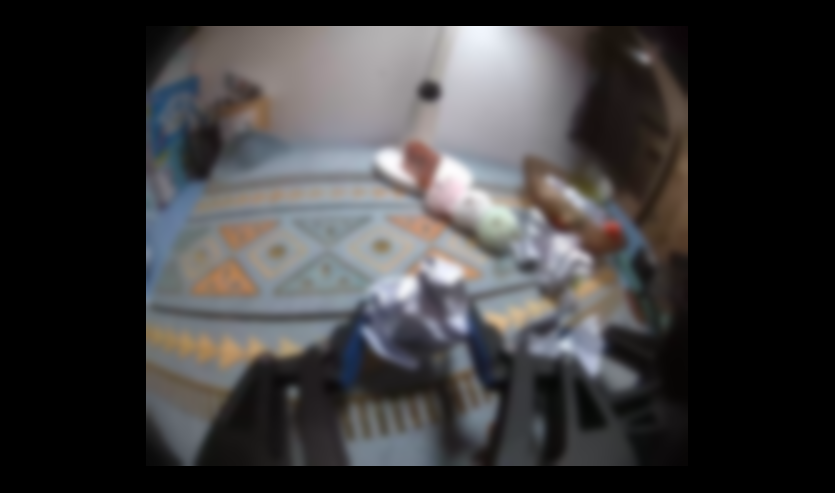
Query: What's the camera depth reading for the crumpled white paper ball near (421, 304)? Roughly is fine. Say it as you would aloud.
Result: nine centimetres
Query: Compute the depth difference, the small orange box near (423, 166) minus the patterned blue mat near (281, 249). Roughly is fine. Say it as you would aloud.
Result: eight centimetres
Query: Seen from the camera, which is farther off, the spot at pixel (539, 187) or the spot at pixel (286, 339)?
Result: the spot at pixel (539, 187)
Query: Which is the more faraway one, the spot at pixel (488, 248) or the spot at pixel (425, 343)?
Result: the spot at pixel (488, 248)
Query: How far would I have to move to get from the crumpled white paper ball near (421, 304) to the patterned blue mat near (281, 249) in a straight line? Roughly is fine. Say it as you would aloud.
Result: fifteen centimetres
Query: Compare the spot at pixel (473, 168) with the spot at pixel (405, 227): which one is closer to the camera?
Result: the spot at pixel (405, 227)
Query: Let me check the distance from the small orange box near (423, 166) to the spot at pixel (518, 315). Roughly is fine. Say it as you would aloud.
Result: twenty centimetres
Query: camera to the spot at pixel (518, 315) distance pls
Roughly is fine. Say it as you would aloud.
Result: seventeen centimetres
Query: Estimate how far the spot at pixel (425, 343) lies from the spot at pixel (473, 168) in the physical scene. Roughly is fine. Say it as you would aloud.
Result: thirty-eight centimetres
